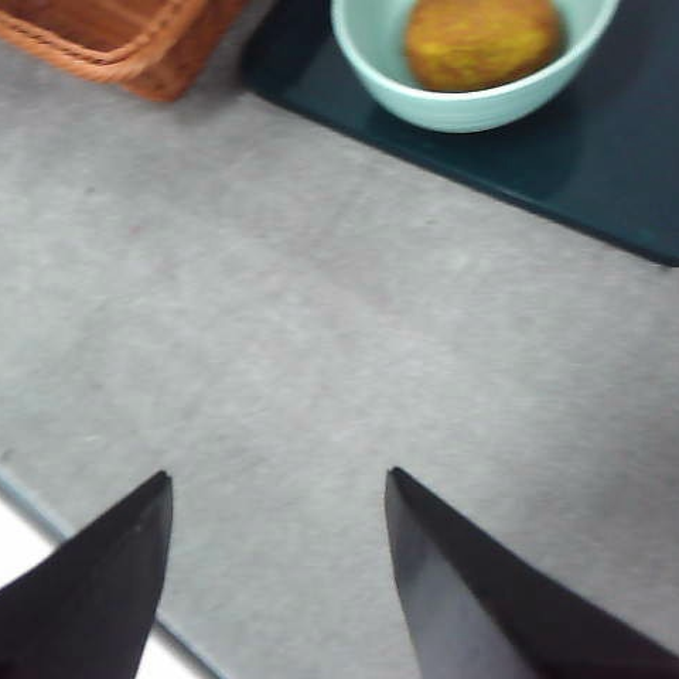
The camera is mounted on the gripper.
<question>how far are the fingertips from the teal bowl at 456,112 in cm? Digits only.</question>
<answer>21.3</answer>
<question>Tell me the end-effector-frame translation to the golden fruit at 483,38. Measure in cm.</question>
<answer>right 9.2 / up 9.3 / forward 20.9</answer>
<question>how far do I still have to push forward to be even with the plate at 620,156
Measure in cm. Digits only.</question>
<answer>20.3</answer>
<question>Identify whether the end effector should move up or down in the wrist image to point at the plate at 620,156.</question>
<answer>up</answer>
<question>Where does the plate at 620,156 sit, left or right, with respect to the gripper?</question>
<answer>right</answer>
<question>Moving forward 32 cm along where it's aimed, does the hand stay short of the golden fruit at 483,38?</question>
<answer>No</answer>
